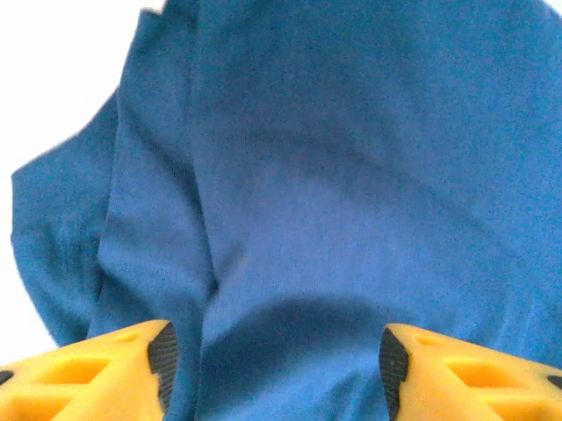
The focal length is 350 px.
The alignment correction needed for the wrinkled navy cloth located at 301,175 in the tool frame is 0.010 m to the right and 0.022 m up.
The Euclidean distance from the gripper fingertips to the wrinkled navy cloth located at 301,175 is 0.073 m.
